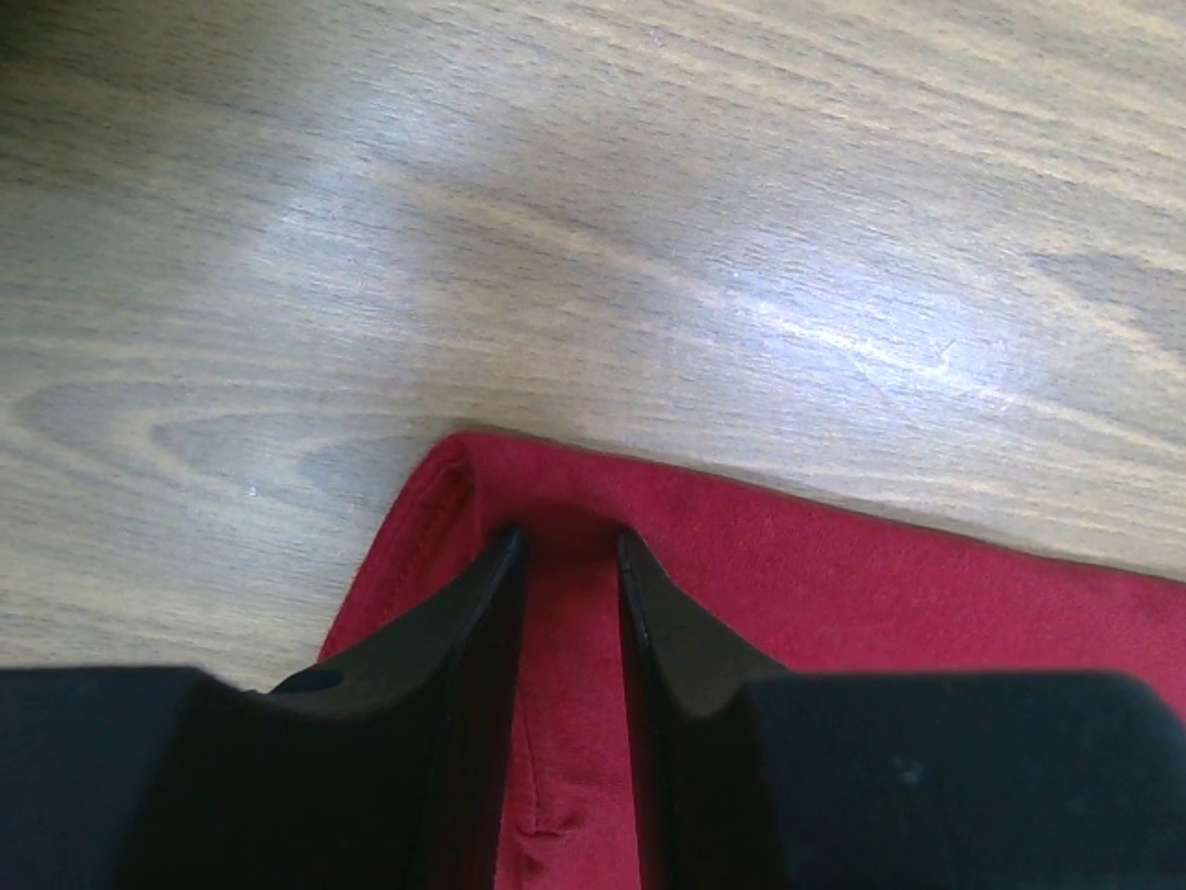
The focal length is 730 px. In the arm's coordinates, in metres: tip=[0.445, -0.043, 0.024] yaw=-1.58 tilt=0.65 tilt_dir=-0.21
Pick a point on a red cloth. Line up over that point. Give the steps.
Red cloth: at (829, 588)
Spot straight below the gripper: (565, 540)
Gap right in the picture ≈ 0.060 m
Gap up in the picture ≈ -0.016 m
Picture right, in the arm's axes = (cos(yaw), sin(yaw)) = (cos(-1.58), sin(-1.58)) = (-0.009, -1.000)
Picture up, in the arm's axes = (-sin(yaw), cos(yaw)) = (1.000, -0.009)
Move = gap right × picture right + gap up × picture up = 0.060 × (-0.009, -1.000) + (-0.016) × (1.000, -0.009) = (-0.017, -0.060) m
Goal = tip + move = (0.445, -0.043) + (-0.017, -0.060) = (0.428, -0.103) m
Distance to move = √((-0.017)² + (-0.060)²) = 0.062 m
Lined up before moving (within 0.02 m)? 0.062 ≥ 0.02, so no
